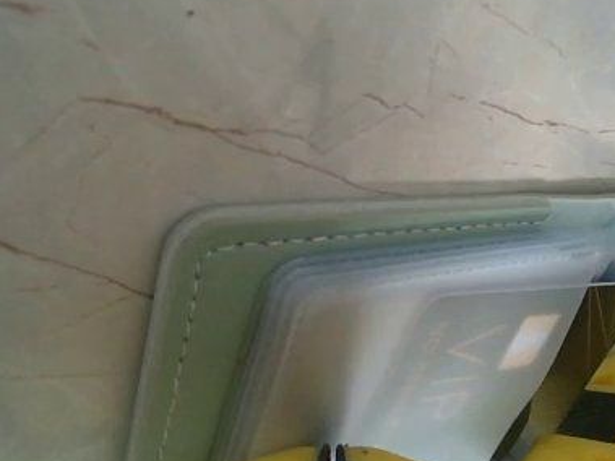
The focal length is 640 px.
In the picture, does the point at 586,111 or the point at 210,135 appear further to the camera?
the point at 586,111

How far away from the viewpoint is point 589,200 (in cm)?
10.1

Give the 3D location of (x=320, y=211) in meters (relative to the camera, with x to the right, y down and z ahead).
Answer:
(0.001, -0.002, 0.071)

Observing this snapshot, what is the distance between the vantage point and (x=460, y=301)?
0.08 m

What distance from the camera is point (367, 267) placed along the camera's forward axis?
0.07 metres

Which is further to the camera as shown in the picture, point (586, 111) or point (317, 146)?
point (586, 111)

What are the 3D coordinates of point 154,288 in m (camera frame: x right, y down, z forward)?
(-0.016, 0.006, 0.069)

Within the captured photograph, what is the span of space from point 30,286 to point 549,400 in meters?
0.09

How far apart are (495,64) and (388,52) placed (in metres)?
0.02

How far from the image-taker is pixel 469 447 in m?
0.11

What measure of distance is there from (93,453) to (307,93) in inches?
2.09

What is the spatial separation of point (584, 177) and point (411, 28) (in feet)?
0.16

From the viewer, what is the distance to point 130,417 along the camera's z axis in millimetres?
80

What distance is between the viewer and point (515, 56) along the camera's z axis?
0.07 meters

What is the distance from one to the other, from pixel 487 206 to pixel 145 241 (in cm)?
4.6

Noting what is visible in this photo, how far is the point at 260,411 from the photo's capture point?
0.08 m

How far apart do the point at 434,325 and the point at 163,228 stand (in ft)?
0.13

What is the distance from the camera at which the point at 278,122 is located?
0.06m

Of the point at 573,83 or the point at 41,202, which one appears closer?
the point at 41,202

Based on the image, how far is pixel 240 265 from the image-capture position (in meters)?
0.07

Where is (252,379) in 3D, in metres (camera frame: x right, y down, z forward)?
(-0.007, 0.018, 0.077)
